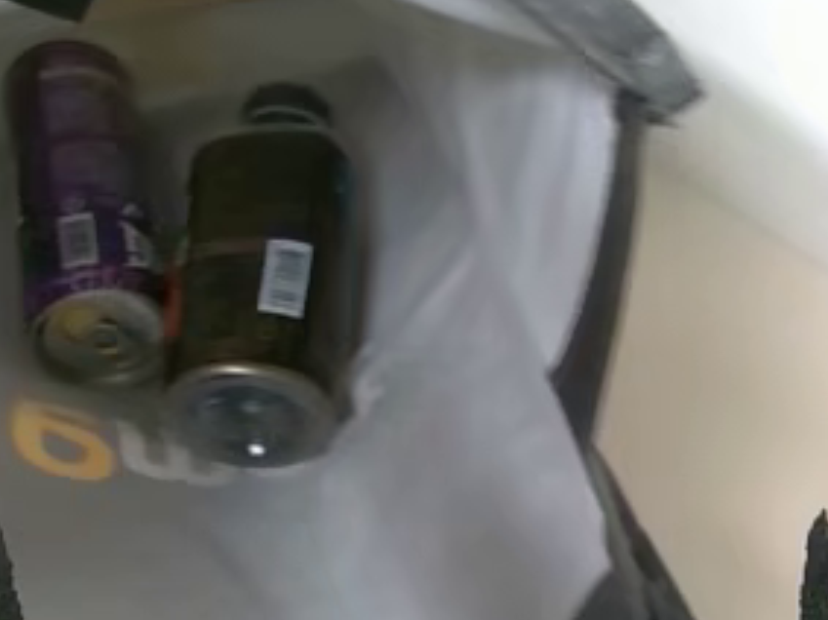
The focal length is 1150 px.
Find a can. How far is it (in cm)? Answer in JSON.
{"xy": [77, 141], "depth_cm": 45.2}
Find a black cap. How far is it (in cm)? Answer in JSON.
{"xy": [273, 103], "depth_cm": 48.3}
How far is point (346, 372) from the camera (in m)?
0.427
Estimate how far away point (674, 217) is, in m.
0.504
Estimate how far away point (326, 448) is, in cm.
42.5
